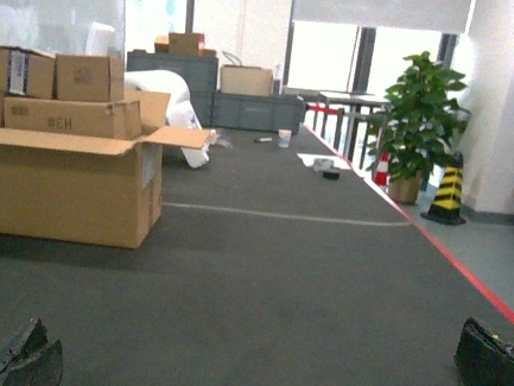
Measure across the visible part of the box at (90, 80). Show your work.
Physical span ≈ 9.5 cm
Opposite edges: (90, 56), (90, 101)
Span in the image = 101 − 56 = 45 px
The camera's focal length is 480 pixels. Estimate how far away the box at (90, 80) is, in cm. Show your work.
Depth = focal length × physical span ÷ span in the image = 480 × 9.5 ÷ 45 = 101.3 cm
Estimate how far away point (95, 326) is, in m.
0.791
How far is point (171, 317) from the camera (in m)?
0.834
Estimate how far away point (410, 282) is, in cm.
105.1
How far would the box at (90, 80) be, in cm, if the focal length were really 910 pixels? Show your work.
Depth = focal length × physical span ÷ span in the image = 910 × 9.5 ÷ 45 = 192.1 cm
